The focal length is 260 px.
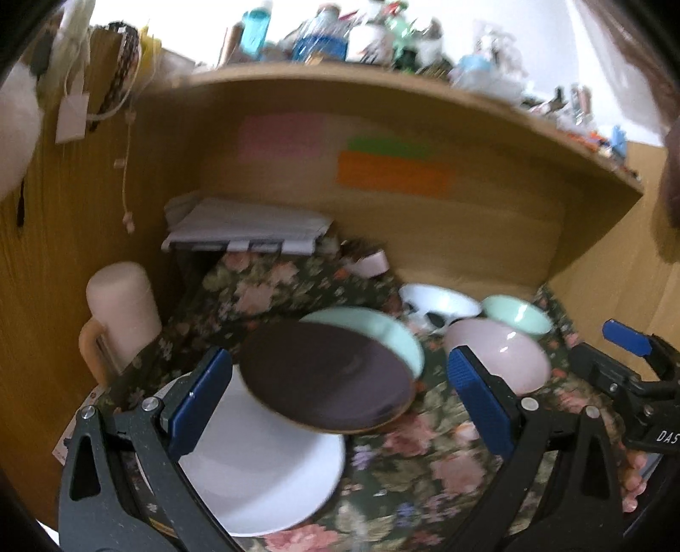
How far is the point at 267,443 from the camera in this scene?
204mm

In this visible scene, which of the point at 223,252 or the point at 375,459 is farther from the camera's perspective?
the point at 223,252

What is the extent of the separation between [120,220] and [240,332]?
228mm

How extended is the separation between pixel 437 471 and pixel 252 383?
20.1 cm

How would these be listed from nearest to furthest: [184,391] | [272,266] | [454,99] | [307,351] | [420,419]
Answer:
1. [184,391]
2. [454,99]
3. [420,419]
4. [307,351]
5. [272,266]

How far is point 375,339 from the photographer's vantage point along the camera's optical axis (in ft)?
1.142

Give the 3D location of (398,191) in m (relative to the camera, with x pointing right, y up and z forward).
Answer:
(0.103, 0.144, 0.431)

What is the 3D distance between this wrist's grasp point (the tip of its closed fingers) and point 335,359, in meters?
0.194

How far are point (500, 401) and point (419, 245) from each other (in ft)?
1.418

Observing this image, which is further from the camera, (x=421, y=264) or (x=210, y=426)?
(x=421, y=264)

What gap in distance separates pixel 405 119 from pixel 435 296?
323mm

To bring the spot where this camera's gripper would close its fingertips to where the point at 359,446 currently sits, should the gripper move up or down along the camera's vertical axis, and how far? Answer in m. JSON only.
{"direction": "down", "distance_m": 0.134}

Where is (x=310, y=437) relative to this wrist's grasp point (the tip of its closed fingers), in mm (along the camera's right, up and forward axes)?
(-28, -121, 80)

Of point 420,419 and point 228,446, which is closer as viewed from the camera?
point 228,446

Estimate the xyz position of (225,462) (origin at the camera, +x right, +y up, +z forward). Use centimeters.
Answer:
(-10.3, -17.2, 17.5)

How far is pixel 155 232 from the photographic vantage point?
305 mm

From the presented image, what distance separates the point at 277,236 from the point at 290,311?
0.118 m

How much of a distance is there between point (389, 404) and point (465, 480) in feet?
0.390

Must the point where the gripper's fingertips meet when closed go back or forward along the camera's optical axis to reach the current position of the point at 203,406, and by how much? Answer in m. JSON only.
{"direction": "back", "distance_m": 0.058}

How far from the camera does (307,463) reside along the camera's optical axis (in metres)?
0.186

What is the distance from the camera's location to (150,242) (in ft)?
0.960

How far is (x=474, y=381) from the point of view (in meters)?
0.080

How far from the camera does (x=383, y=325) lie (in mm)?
391

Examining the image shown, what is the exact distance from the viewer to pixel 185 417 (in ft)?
0.199

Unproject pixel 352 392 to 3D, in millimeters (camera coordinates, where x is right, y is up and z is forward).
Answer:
(14, -128, 262)

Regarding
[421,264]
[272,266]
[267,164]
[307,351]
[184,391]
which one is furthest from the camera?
[421,264]

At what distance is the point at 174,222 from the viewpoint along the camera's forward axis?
13.41 inches
